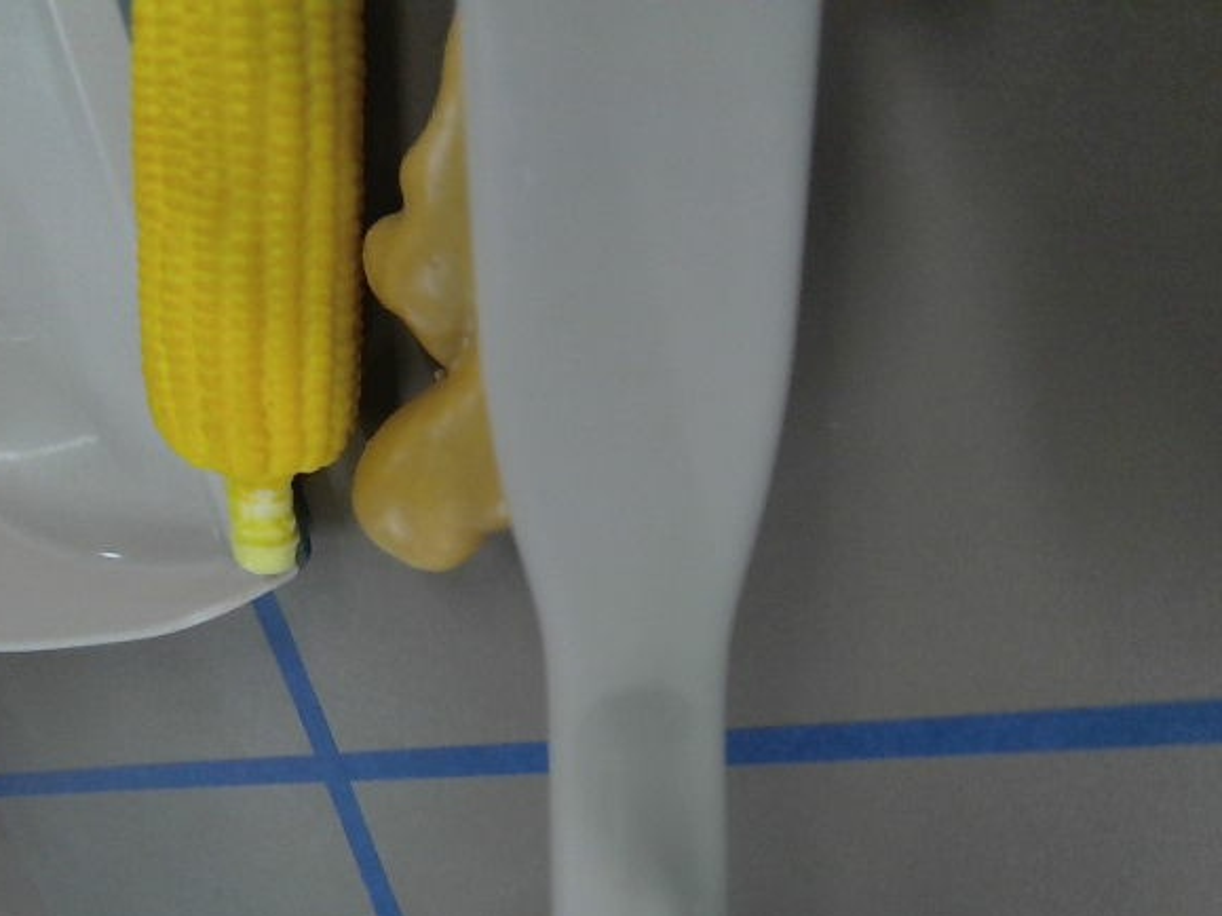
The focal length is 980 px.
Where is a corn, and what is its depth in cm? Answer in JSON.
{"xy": [247, 85], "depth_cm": 19.0}
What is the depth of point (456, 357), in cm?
20.5
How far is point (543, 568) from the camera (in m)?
0.126
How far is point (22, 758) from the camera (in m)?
0.375
